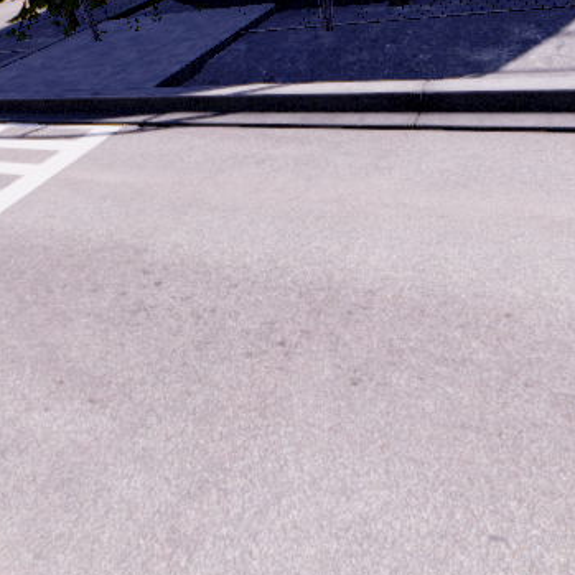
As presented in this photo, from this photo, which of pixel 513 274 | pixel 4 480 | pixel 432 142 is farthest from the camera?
pixel 432 142

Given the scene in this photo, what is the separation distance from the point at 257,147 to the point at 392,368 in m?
3.57

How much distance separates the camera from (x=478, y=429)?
291 cm

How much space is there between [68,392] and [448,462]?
2.36 metres

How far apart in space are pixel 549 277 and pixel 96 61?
894 centimetres

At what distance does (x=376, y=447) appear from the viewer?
2.90m

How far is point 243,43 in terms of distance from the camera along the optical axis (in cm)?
929

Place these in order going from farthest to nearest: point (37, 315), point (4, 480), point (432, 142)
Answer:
point (432, 142), point (37, 315), point (4, 480)

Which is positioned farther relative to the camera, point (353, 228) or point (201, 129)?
point (201, 129)

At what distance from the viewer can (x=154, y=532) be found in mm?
2690

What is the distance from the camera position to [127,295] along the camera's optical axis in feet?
13.7

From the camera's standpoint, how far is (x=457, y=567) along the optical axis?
95.4 inches

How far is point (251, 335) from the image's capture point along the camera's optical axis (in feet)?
12.0

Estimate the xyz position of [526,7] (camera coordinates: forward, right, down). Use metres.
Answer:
(8.20, 3.71, -4.41)

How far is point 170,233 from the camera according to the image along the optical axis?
4828 millimetres

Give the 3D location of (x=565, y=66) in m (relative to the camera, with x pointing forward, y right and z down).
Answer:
(6.90, 3.58, -2.89)

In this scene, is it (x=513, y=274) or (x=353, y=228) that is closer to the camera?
(x=513, y=274)

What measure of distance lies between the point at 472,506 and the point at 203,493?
4.28ft

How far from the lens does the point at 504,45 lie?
745 centimetres

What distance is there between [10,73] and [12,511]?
9.81 metres

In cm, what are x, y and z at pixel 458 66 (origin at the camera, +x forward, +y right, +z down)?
(744, 241, -316)

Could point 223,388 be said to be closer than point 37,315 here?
Yes

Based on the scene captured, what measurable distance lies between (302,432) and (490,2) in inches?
342
